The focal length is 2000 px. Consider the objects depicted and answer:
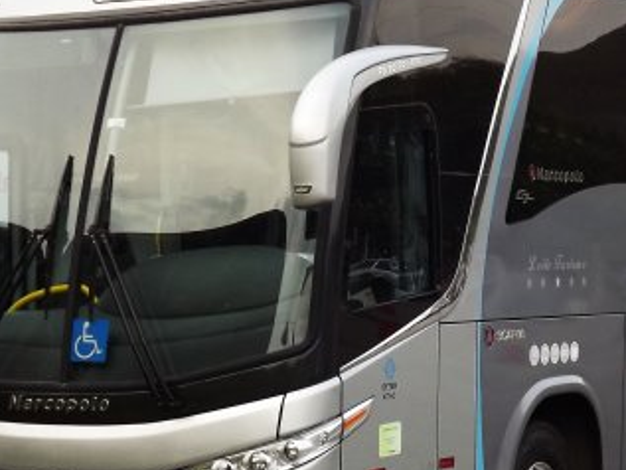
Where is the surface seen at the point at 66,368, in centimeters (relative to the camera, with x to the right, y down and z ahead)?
(-105, 57, 857)

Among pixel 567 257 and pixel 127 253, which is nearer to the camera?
pixel 127 253

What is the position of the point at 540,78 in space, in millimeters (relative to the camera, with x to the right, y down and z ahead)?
(1149, -795, 10094)

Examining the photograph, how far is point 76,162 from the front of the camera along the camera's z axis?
349 inches

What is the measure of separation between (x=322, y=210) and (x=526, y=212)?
5.73 ft

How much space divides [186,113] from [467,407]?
6.32ft

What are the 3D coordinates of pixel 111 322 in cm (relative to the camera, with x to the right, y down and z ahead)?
(-85, 37, 854)

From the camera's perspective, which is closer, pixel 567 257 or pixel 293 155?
pixel 293 155

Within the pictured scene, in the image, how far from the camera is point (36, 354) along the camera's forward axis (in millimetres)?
8693

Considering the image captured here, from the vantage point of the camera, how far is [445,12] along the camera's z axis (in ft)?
30.7

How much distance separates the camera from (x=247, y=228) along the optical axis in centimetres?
850

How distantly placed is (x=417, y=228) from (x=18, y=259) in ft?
5.86

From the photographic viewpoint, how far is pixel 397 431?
28.9 ft

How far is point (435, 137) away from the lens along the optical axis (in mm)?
9192

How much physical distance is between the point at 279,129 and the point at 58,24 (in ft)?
4.41

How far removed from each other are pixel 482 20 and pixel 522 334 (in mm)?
1551

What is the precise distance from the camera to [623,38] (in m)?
11.0

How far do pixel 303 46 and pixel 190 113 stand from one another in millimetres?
573

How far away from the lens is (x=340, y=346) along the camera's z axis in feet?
27.8

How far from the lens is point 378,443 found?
28.5ft

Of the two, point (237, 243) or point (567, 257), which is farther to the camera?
point (567, 257)
